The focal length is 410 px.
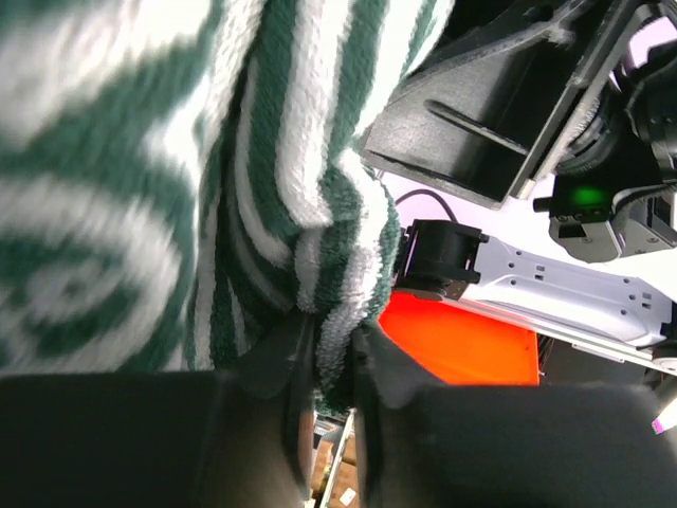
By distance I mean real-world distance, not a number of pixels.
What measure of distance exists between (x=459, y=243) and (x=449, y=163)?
303 mm

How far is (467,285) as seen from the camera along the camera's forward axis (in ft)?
1.42

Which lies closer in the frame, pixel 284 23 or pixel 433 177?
pixel 284 23

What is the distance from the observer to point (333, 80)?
0.311 ft

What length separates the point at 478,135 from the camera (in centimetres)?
15.5

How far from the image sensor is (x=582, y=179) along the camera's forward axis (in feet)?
0.83

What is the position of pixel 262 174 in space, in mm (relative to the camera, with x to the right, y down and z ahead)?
(-20, -22, 107)

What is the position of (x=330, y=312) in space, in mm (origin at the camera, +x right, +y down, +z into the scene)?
(-3, 15, 116)

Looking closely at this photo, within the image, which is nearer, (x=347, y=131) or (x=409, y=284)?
(x=347, y=131)

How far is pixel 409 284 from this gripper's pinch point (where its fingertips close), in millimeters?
317

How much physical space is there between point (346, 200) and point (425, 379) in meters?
0.05

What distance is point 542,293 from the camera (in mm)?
424

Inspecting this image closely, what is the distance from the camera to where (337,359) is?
115 millimetres

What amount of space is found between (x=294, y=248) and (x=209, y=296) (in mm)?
38

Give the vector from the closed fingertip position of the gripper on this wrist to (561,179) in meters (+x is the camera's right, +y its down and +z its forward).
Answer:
(0.143, -0.069, 0.112)

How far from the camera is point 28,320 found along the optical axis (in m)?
0.08

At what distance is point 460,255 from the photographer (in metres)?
0.44

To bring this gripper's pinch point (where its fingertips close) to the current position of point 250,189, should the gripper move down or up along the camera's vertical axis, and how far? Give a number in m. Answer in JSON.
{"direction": "up", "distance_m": 0.038}

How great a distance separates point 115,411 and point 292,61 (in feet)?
0.28

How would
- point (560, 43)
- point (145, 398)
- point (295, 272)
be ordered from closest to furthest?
point (145, 398) → point (295, 272) → point (560, 43)

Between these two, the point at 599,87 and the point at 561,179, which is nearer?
the point at 599,87

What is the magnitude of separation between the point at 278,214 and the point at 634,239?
259 mm

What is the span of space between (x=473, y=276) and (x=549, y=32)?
0.31m

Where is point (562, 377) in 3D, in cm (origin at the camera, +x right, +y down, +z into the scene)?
(42.2, 22.7, 77.7)

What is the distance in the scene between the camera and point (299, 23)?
0.09 metres

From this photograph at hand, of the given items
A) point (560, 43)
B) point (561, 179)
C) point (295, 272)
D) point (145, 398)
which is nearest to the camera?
point (145, 398)

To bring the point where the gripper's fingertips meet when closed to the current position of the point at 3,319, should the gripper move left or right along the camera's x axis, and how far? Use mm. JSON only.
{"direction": "left", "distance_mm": 63}
